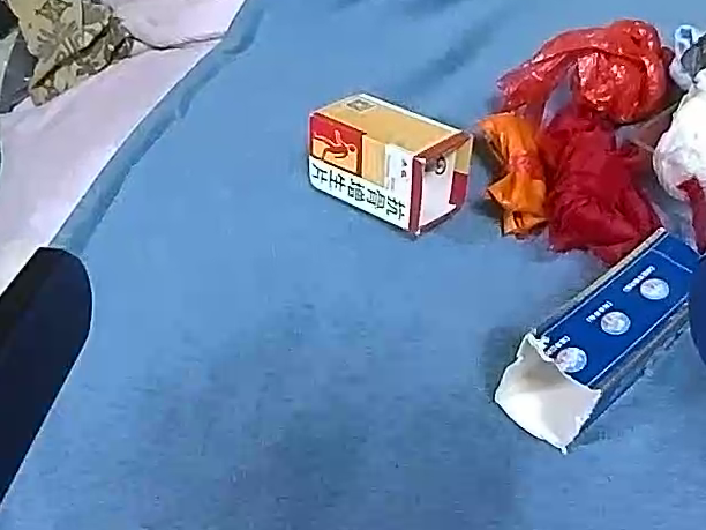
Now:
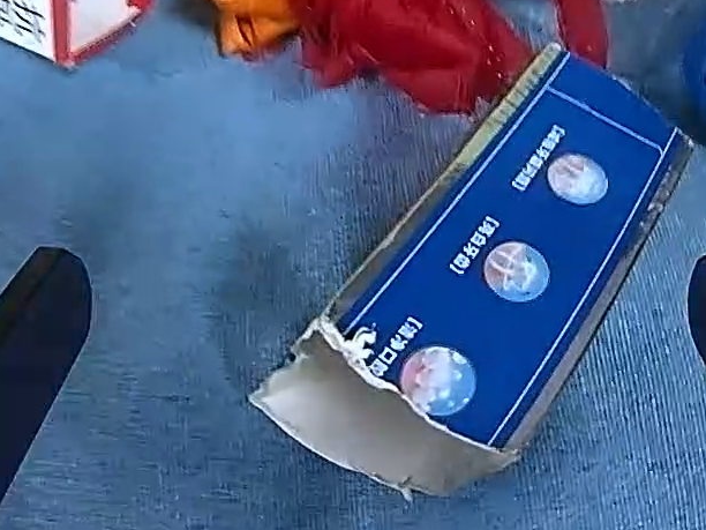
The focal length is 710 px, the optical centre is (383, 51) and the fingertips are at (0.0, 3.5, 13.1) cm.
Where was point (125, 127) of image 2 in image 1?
[444, 268]
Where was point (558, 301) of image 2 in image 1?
[631, 337]
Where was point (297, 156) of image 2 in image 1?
[539, 290]
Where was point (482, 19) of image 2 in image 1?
[648, 215]
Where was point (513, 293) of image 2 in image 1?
[612, 331]
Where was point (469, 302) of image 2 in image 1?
[591, 333]
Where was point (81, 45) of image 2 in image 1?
[423, 223]
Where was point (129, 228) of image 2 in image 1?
[442, 318]
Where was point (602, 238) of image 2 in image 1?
[660, 313]
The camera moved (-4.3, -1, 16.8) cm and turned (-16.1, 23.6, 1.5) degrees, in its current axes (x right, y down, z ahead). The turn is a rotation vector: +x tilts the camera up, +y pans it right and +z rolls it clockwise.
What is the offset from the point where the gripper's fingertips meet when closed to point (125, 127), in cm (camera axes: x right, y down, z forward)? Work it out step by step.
Same point in image 1: (444, 268)
Lens distortion: too large to triangulate
Depth by eye ≈ 19.7 cm
Right of the camera ≈ -7.5 cm
Down from the camera ≈ 2.2 cm
From the fingertips = (right, down, depth) - fingertips = (-7.5, 2.2, 19.7) - (0.0, 3.5, 13.1) = (-7.5, -1.3, 6.6) cm
Between the fingers? no
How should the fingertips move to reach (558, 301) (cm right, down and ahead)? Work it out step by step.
Same point in image 1: (631, 337)
Lens distortion: too large to triangulate
Depth by eye ≈ 11.4 cm
Right of the camera ≈ 3.0 cm
Down from the camera ≈ 4.3 cm
From the fingertips = (right, down, depth) - fingertips = (3.0, 4.3, 11.4) - (0.0, 3.5, 13.1) = (3.0, 0.8, -1.7) cm
Between the fingers? maybe
